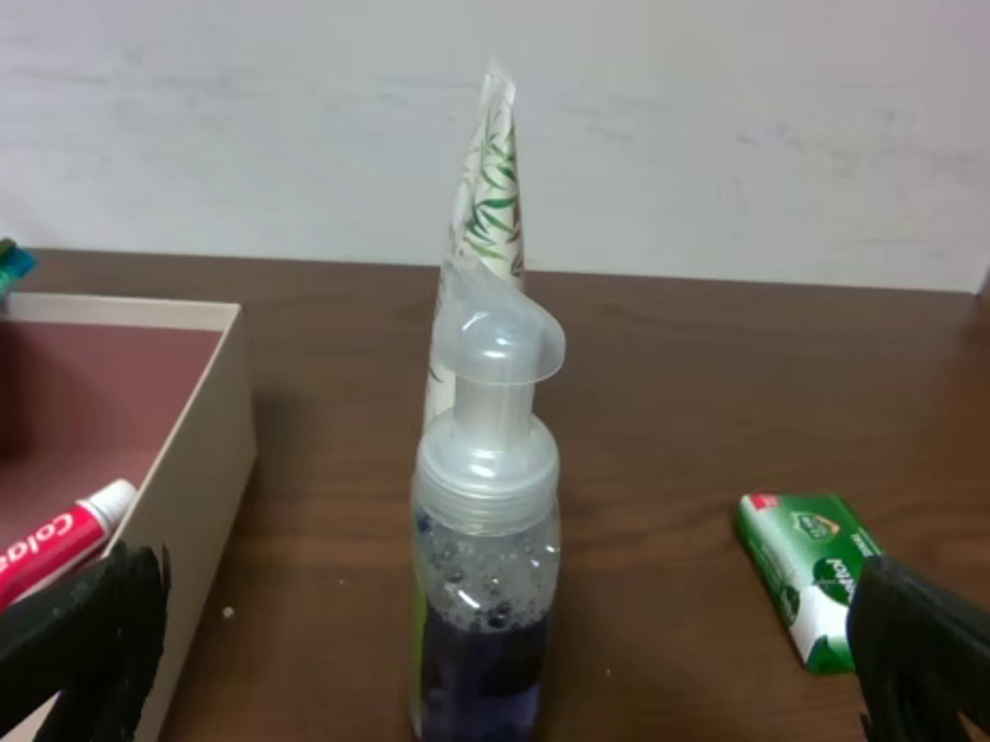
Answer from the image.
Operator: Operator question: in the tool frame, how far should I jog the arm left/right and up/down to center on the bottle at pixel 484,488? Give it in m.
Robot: The sideways and vertical offset from the gripper's axis to the bottle at pixel 484,488 is 0.006 m to the left and 0.037 m down.
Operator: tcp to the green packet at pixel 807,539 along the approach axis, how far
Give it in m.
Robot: 0.183 m more.
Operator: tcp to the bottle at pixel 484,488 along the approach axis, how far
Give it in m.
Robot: 0.081 m more.
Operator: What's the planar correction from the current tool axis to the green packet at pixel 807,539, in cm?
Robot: It's 13.8 cm to the right and 13.8 cm down in the gripper's frame.
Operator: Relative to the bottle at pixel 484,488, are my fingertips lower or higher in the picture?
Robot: In the picture, the fingertips appear lower than the bottle at pixel 484,488.
